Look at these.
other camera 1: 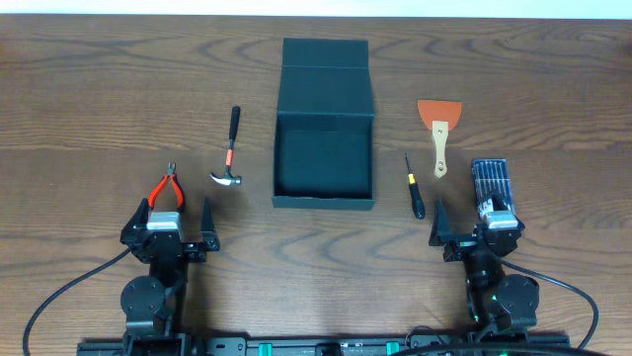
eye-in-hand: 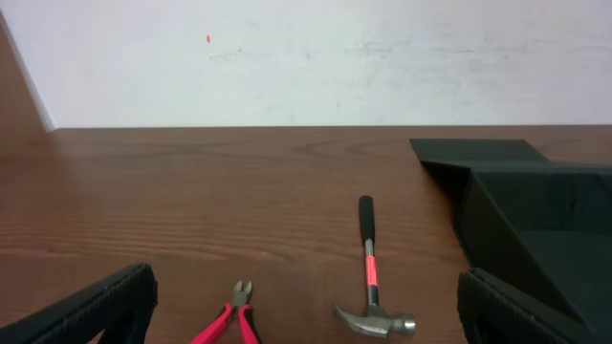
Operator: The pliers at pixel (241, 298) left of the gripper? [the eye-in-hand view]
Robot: yes
